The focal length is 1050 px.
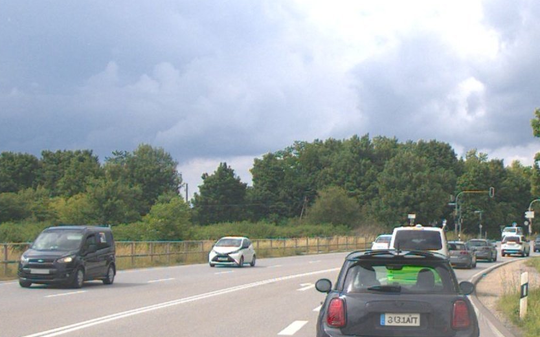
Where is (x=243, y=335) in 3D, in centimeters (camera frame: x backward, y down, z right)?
(-1678, 256, -42)

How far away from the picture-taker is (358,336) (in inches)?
396

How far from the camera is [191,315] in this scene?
69.4 ft

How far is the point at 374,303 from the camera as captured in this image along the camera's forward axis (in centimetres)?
1018

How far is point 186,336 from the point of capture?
54.3 feet

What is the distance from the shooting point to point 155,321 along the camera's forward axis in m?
19.4

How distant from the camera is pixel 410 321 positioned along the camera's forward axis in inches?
398

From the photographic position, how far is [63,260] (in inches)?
1235

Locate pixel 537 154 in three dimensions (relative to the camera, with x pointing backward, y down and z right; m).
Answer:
(-42.48, -0.57, 10.97)

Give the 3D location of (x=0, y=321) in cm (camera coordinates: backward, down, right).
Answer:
(-1888, 262, -479)

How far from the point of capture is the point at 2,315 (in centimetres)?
2074

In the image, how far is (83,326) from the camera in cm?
1806
